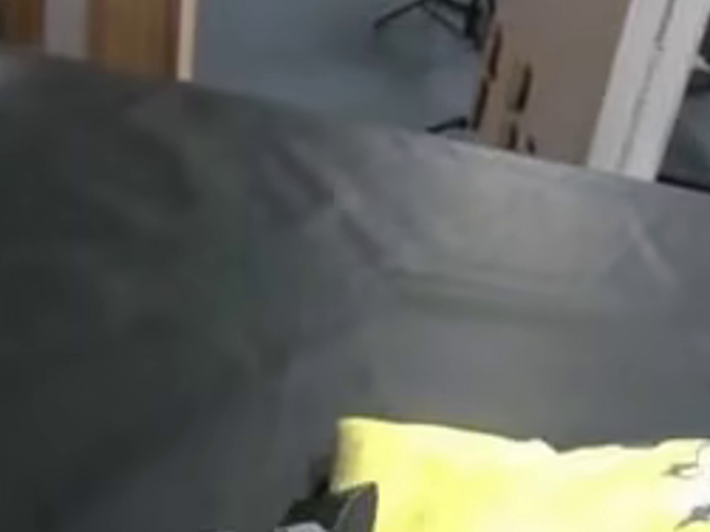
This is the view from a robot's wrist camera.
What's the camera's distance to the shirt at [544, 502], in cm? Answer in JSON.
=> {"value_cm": 30}
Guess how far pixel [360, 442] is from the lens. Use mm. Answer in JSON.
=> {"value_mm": 325}
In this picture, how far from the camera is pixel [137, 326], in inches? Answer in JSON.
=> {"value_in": 16}
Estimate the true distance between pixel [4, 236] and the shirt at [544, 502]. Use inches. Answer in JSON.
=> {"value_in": 11}
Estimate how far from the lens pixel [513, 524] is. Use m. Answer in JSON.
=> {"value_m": 0.29}
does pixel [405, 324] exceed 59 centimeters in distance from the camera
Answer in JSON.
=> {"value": false}
